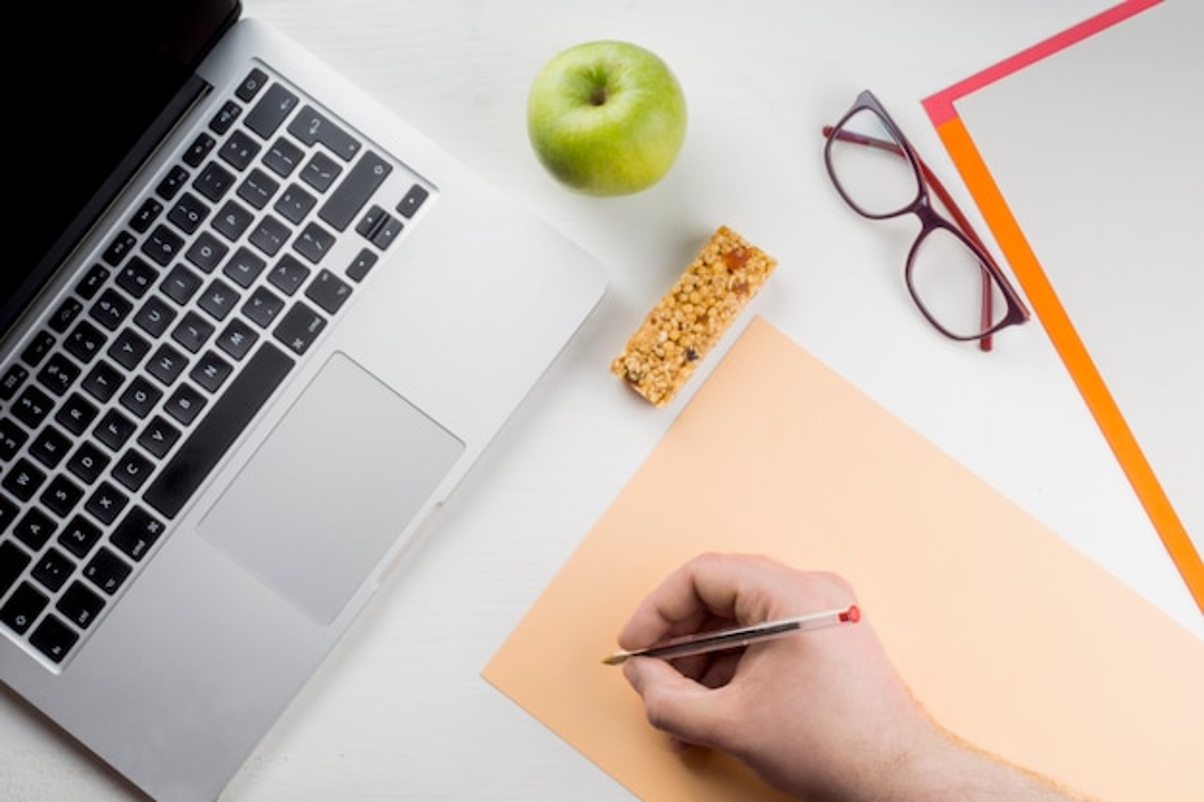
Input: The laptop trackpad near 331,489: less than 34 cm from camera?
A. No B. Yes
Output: A.
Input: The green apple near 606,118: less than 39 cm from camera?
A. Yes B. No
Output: B.
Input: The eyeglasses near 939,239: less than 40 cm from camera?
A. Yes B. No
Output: B.
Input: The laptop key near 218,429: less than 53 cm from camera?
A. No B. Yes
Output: A.
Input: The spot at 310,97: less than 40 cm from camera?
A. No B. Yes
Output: A.
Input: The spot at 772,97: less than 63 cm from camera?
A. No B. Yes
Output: A.
